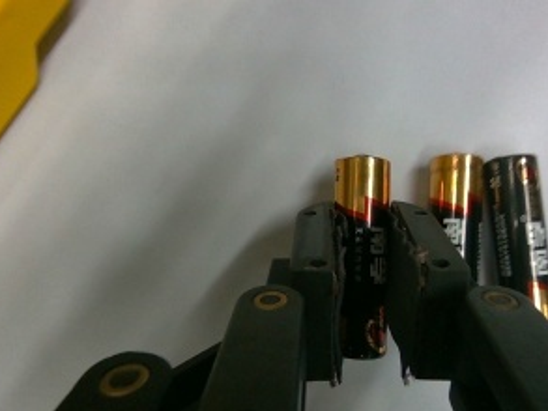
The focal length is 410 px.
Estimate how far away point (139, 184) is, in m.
0.119
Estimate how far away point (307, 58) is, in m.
0.121
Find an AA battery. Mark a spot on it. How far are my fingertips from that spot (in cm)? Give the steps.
Where the fingertips would meet: at (358, 251), depth ≈ 11.4 cm
AA battery: at (363, 170), depth ≈ 9.1 cm
Ahead = object depth - fingertip depth = 9.1 - 11.4 = -2.3 cm
Right of the fingertips ≈ -0.1 cm
Down from the fingertips ≈ -2.0 cm
Distance = √(ahead² + right² + down²) = √((-2.3)² + (-0.1)² + (-2.0)²) = 3.0 cm
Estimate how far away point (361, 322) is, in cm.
8.9
